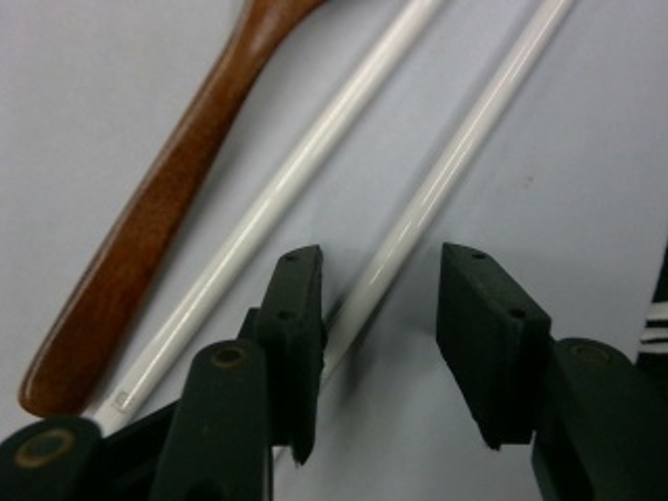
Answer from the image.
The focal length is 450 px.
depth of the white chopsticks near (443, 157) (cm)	11
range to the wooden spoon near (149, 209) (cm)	11
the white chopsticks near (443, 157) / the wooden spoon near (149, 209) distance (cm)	7
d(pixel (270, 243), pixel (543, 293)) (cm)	7
